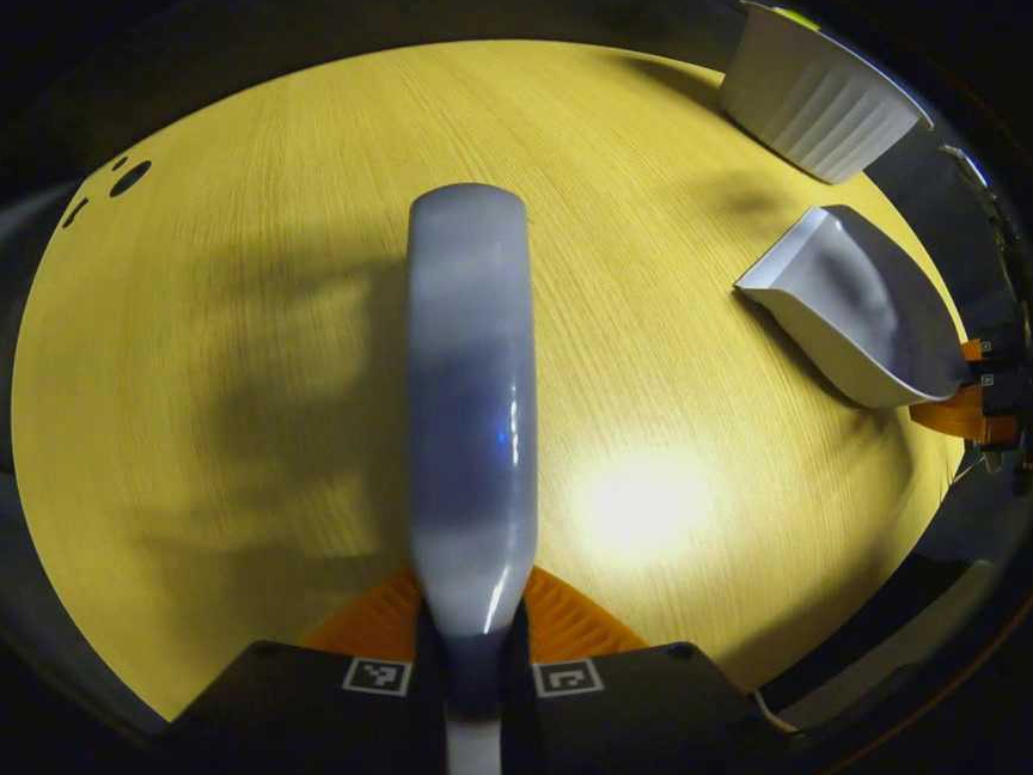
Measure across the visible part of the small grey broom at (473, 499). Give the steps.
Physical span: about 3.5 cm
Opposite edges: (410, 501), (537, 499)
Span in the image = sqrt((537 - 410)^2 + (501 - 499)^2) = 127 px
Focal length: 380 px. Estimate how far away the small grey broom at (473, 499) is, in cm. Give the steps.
Depth = focal length * physical span / span in the image = 380 * 3.5 / 127 = 10.5 cm
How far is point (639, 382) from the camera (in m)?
0.151
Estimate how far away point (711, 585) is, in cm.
13.3
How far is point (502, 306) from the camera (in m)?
0.106
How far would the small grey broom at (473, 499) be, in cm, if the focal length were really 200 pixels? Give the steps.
Depth = focal length * physical span / span in the image = 200 * 3.5 / 127 = 5.5 cm
